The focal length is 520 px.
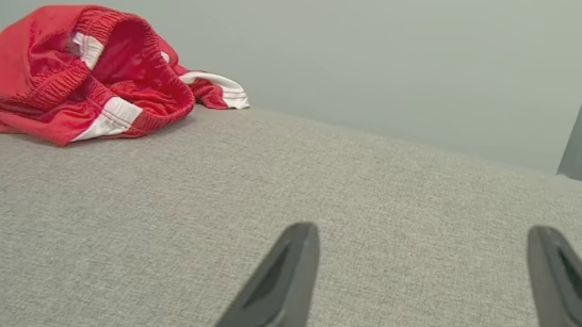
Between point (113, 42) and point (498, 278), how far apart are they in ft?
1.12

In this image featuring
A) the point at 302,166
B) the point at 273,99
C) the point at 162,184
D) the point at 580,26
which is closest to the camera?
the point at 162,184

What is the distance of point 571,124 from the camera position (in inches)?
27.15

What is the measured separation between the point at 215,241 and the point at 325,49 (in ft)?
1.63

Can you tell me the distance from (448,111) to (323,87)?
18.6 cm

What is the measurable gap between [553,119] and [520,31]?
0.448ft

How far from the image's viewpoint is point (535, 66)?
67.5 centimetres

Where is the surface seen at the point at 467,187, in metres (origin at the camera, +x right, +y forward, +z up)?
(0.137, 0.390, -0.018)

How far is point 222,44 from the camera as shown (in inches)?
31.52

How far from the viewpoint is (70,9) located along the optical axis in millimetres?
445

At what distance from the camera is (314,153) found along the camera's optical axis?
16.65 inches

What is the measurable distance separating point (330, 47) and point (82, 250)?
523 mm

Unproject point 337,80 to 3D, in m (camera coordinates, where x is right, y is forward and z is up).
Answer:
(0.069, 0.770, 0.121)

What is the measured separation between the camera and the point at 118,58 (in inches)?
17.96

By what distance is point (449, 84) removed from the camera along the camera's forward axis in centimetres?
72.2

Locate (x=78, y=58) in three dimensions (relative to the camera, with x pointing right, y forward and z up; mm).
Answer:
(-158, 445, 79)

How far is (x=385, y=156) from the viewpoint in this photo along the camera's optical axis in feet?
1.43

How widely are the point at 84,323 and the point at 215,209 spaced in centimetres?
10.6

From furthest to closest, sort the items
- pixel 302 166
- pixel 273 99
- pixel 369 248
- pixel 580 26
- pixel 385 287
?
pixel 273 99
pixel 580 26
pixel 302 166
pixel 369 248
pixel 385 287

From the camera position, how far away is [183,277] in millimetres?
286

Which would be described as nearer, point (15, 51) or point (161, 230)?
point (161, 230)

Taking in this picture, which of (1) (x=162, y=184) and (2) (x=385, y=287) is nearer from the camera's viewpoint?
(2) (x=385, y=287)

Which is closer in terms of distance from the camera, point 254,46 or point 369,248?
point 369,248
